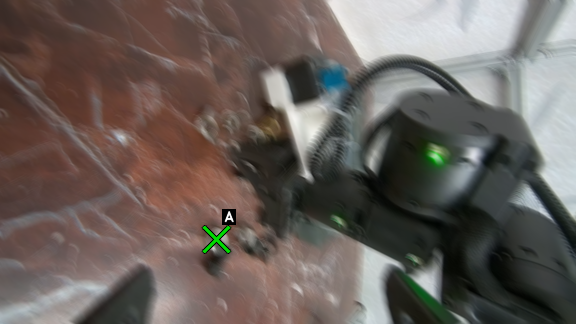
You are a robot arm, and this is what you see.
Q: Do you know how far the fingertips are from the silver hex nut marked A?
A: Around 19.1 centimeters to the silver hex nut marked A.
